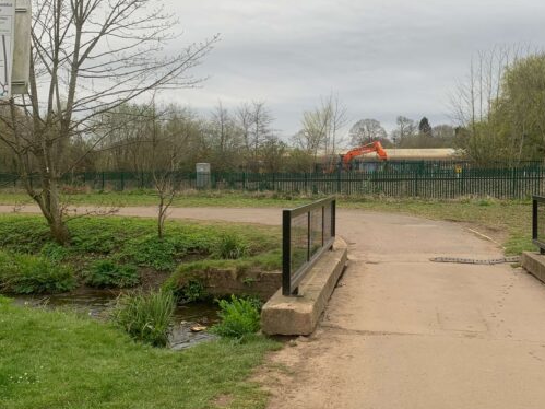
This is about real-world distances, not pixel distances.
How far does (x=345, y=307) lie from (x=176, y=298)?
15.8 ft

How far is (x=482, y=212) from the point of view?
2031cm

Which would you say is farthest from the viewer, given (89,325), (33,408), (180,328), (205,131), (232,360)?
(205,131)

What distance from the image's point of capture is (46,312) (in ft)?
28.3

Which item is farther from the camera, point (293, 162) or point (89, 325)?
point (293, 162)

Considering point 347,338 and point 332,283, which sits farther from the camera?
point 332,283

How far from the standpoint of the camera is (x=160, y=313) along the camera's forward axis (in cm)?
791

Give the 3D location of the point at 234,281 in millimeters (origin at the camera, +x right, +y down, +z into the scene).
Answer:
(-694, 1416, 11396)

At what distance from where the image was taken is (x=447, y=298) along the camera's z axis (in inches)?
314

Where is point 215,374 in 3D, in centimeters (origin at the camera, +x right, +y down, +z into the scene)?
(-46, 138, 507)

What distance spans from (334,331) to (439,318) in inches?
53.0

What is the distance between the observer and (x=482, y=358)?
5.44 metres

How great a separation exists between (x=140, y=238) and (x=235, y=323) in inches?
346

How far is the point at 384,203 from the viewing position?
25755mm

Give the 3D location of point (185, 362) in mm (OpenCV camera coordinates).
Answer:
(-783, 1424, 5637)

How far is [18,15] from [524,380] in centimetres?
477

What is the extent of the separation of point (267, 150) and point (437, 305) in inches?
1269

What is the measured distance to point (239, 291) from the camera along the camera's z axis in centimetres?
1127

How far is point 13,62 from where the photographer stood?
455 cm

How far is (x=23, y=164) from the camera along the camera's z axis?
1465 centimetres

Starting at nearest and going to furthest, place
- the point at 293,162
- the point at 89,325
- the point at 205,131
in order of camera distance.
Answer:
the point at 89,325 < the point at 293,162 < the point at 205,131

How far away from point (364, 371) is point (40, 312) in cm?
513

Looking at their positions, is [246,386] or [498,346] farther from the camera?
[498,346]
